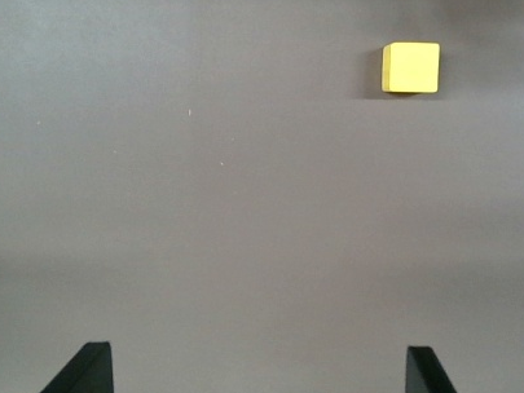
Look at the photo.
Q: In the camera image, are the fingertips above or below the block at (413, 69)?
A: The fingertips appear below the block at (413, 69) in the camera image.
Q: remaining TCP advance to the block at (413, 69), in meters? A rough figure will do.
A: Roughly 0.36m ahead of the tips.
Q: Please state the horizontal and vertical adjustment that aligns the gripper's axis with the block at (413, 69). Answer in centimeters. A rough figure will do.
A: Move the gripper 13cm right and 13cm up.
